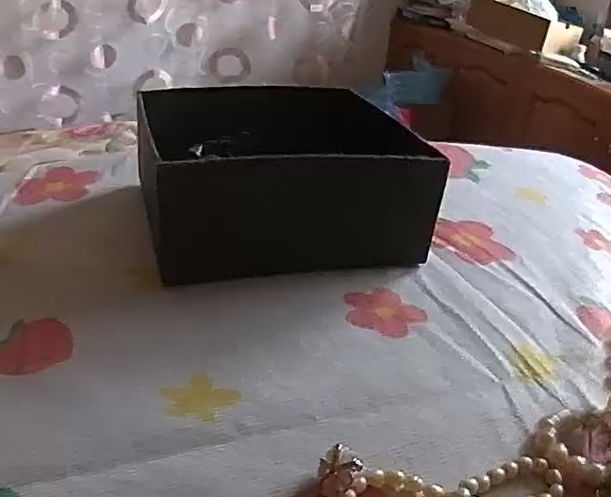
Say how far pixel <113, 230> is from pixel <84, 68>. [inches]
72.8 inches

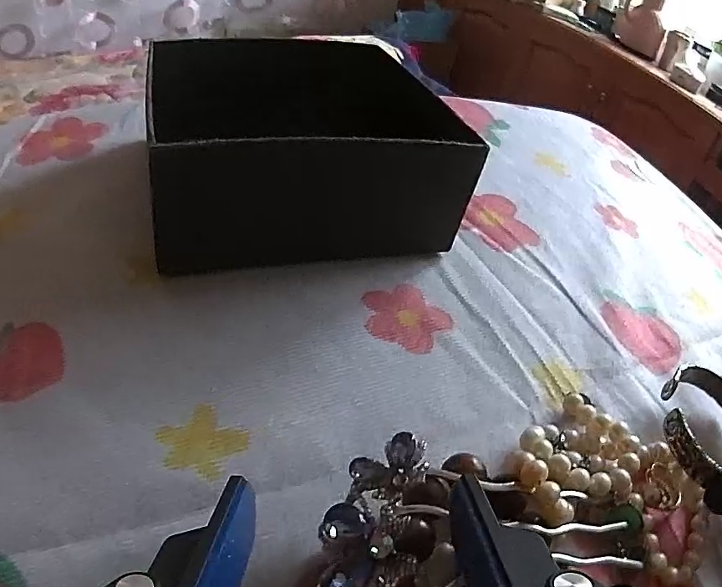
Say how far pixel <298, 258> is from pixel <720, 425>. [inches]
8.0 inches

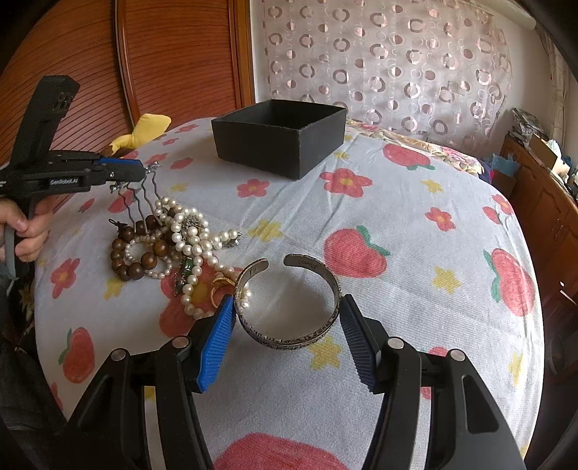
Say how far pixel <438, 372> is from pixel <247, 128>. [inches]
9.7 inches

